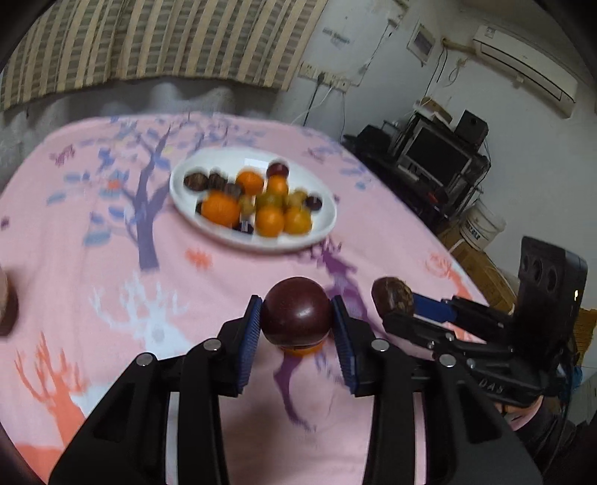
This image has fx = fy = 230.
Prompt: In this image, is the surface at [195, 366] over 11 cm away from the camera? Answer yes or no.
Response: no

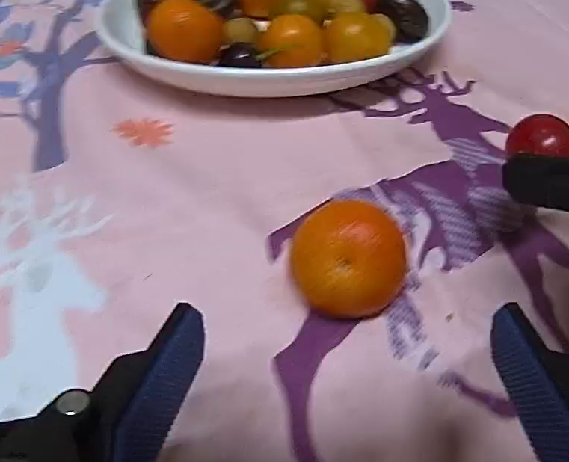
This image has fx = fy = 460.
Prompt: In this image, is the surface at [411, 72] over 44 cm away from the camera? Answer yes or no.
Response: no

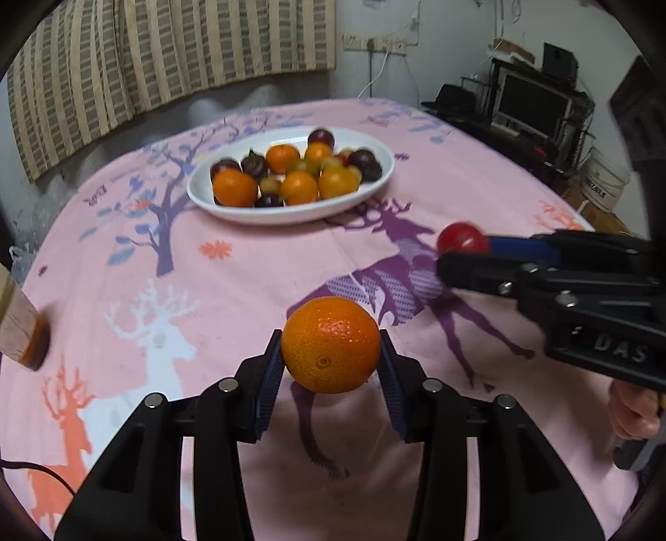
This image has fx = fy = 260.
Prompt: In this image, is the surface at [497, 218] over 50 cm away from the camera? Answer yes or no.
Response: no

